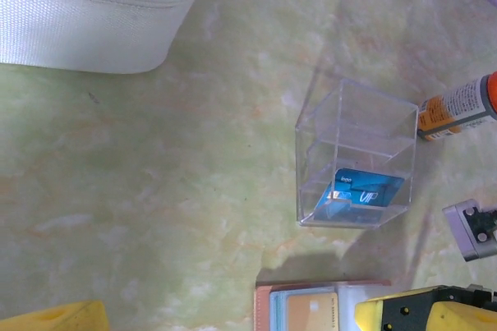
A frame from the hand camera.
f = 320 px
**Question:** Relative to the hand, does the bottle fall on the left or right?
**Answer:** Right, as far as I can tell.

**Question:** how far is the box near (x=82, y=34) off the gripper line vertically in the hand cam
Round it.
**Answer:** That's 6 cm up, gripper frame.

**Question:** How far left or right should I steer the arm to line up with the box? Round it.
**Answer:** 11 cm to the left, roughly.

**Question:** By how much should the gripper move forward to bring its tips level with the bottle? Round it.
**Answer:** 30 cm more.

